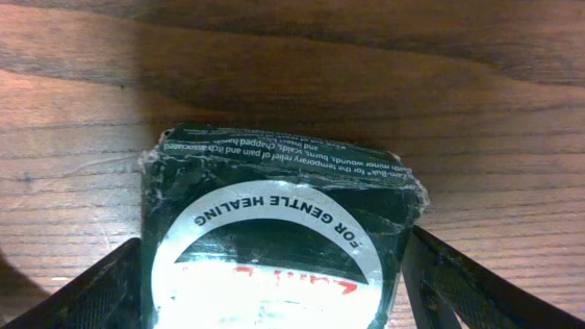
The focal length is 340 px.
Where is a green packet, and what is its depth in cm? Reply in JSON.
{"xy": [281, 214], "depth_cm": 7.4}
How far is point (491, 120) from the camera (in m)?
0.092
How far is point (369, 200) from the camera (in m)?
0.073
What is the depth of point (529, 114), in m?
0.092
